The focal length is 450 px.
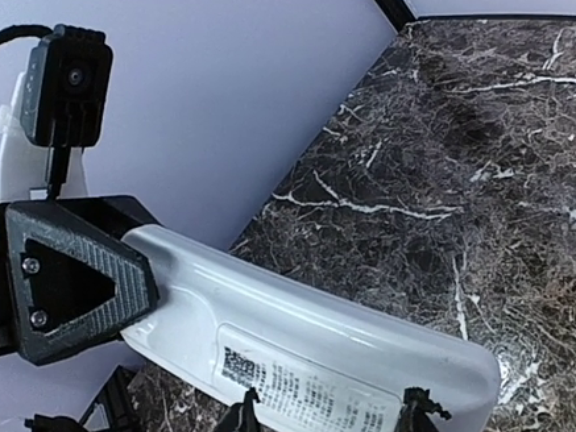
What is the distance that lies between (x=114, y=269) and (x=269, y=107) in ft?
1.711

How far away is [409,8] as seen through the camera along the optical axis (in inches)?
26.33

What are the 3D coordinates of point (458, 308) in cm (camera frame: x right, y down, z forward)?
(13.6, 7.6, 34.2)

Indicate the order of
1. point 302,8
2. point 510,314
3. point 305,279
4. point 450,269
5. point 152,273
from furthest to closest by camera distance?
point 302,8 > point 305,279 > point 450,269 > point 510,314 > point 152,273

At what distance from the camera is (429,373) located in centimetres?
10.4

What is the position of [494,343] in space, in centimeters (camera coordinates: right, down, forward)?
(15.2, 9.7, 30.3)

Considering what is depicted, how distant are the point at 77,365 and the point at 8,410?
147 millimetres

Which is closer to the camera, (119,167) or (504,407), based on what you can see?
(504,407)

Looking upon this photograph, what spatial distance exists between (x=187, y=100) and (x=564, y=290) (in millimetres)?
491

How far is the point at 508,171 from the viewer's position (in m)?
0.379

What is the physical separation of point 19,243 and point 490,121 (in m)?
0.427

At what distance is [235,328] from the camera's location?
0.415 ft

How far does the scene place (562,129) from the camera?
0.357 meters

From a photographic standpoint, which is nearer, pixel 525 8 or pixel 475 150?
pixel 475 150

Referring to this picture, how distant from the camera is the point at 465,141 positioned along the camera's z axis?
0.435 m

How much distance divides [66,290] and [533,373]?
29.0 centimetres

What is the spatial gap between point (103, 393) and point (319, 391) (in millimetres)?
633

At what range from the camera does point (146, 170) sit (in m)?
0.575

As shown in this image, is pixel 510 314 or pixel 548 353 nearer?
pixel 548 353

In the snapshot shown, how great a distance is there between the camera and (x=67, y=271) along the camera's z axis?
0.167m

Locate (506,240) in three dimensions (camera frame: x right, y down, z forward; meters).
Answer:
(0.180, 0.022, 0.343)

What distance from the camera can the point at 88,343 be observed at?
0.153m

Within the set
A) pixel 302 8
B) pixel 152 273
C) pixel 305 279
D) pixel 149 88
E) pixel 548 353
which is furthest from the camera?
pixel 302 8
